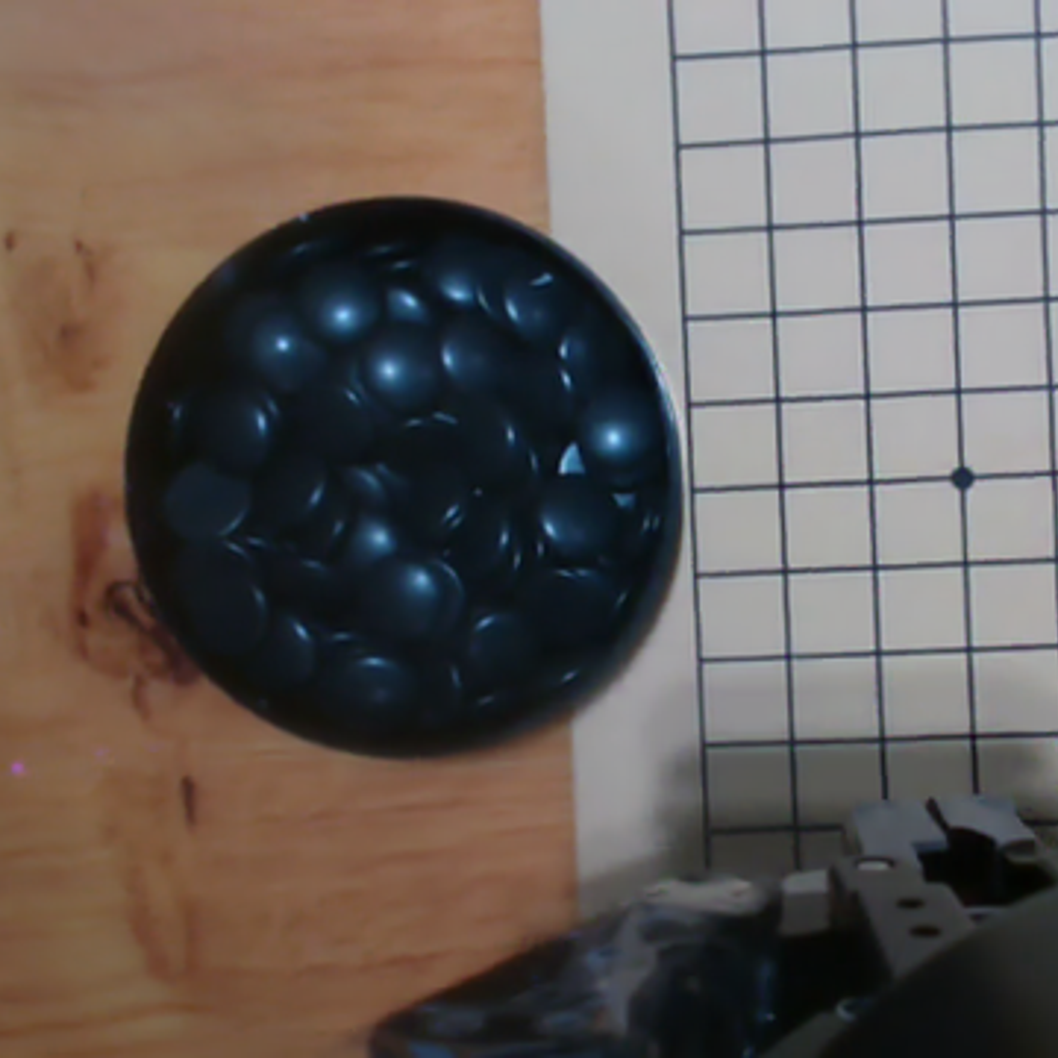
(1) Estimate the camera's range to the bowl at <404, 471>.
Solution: 32.0cm.
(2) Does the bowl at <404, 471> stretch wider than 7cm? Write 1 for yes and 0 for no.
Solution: 1
